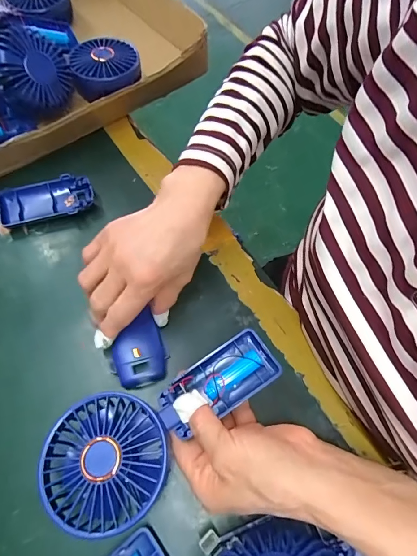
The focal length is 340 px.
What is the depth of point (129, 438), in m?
0.240
